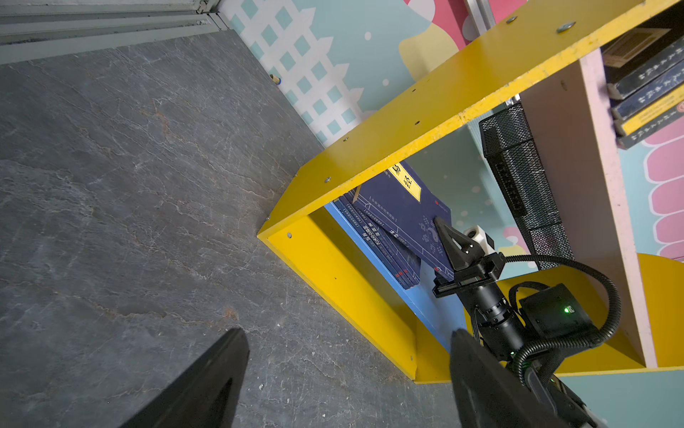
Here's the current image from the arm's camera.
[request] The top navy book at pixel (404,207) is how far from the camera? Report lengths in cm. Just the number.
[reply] 34.7
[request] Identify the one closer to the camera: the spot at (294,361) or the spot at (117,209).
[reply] spot at (117,209)
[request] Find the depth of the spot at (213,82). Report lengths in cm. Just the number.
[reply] 41.3
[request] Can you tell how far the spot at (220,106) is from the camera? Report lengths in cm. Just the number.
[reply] 40.5
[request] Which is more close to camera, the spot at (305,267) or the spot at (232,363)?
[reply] spot at (232,363)
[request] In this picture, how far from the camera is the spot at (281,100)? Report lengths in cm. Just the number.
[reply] 56.4
